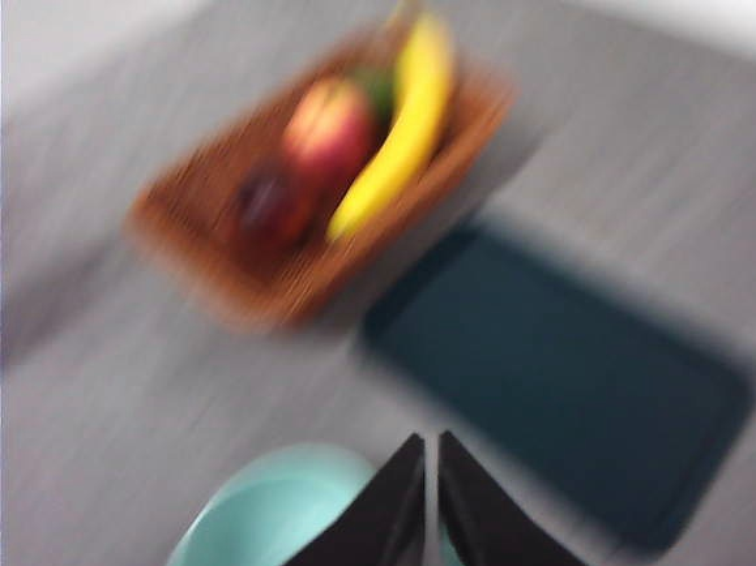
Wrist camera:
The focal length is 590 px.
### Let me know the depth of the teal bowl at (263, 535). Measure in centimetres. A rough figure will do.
It's 36 centimetres away.

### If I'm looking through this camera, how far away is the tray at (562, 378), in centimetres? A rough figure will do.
Around 43 centimetres.

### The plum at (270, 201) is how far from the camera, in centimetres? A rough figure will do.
47 centimetres or so.

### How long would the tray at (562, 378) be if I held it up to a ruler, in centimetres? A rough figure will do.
I make the tray at (562, 378) about 27 centimetres.

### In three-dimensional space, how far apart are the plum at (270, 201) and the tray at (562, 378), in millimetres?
Just about 265 millimetres.

